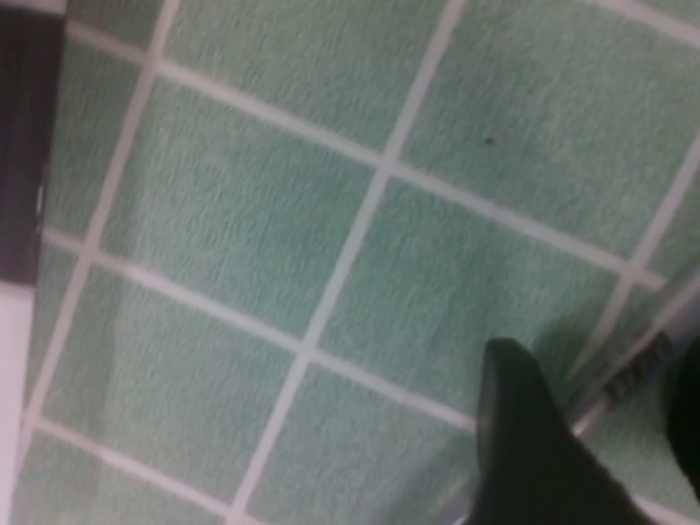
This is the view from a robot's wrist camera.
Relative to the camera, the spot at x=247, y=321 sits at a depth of 0.127m.
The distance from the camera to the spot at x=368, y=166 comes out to 0.118m.
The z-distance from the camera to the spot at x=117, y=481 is 0.138m.
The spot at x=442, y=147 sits 0.116m from the camera.
